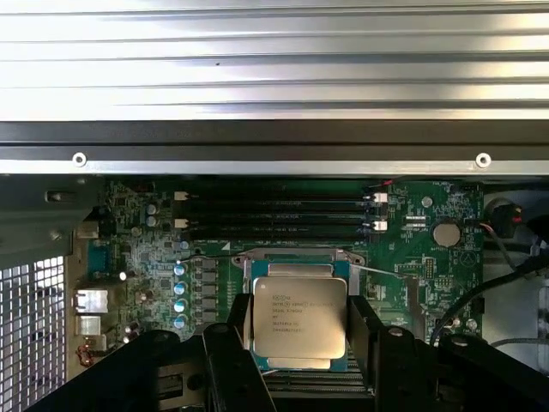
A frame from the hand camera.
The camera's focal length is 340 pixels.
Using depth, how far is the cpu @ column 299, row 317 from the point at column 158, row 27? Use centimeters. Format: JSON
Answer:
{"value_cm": 27.4}
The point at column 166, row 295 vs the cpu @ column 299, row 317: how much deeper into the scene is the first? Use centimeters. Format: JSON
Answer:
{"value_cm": 12.8}
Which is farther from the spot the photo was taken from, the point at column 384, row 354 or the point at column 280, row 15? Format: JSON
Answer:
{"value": "point at column 280, row 15"}
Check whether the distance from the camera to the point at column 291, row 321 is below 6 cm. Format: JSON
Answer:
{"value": false}
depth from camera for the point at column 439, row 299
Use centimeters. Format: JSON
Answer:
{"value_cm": 26.1}
